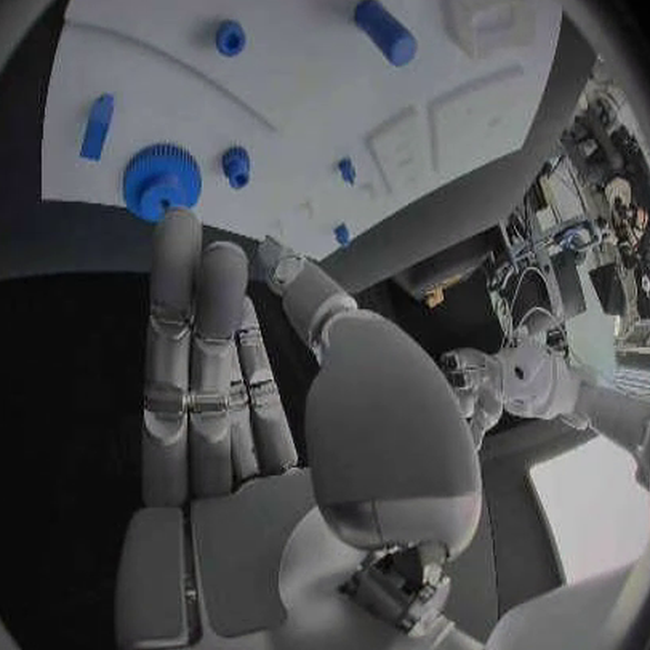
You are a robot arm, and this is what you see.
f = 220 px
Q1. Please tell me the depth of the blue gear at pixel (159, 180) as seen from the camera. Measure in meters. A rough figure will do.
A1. 0.11

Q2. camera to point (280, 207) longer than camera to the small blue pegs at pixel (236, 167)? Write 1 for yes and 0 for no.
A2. 1

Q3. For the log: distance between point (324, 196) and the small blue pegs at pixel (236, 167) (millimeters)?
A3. 121

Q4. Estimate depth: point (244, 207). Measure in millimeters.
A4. 196

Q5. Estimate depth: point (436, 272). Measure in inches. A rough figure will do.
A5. 51

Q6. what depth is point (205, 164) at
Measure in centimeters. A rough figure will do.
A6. 13

